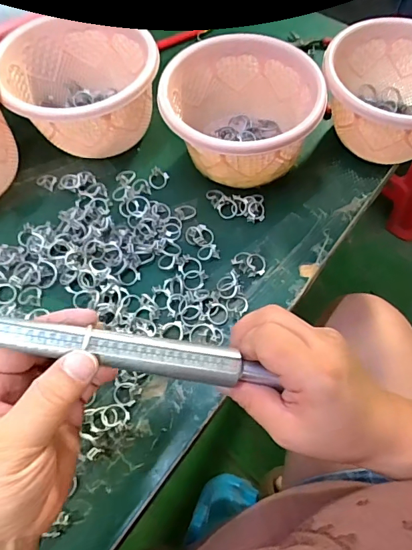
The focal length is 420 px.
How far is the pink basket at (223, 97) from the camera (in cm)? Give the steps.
Edge pixels: (157, 104), (327, 104)
Actual size: about 16.8 cm
Apparent size = 327 - 157 = 170 px
Depth = focal length * actual size / apparent size = 420 * 16.8 / 170 = 41.5 cm
